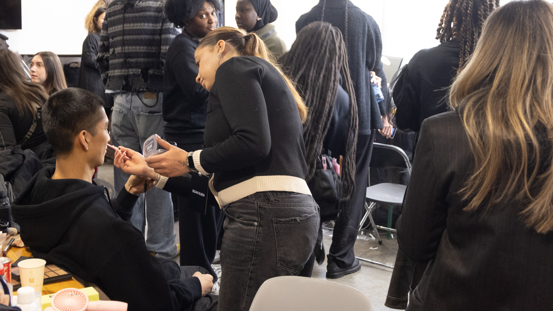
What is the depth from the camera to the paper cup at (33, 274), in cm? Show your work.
Edges: (35, 258), (35, 291)
Physical span across the line of sight: about 9.7 cm
Span in pixels = 291 - 258 = 33 px
Focal length: about 700 px
Distance from the camera = focal length * physical span / span in pixels = 700 * 9.7 / 33 = 205.8 cm
